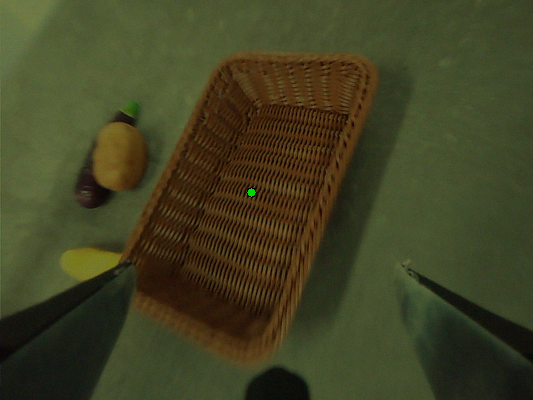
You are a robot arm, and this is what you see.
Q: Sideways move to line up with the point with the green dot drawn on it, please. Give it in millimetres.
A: 23 millimeters left.
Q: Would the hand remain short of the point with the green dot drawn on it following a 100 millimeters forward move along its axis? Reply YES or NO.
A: YES.
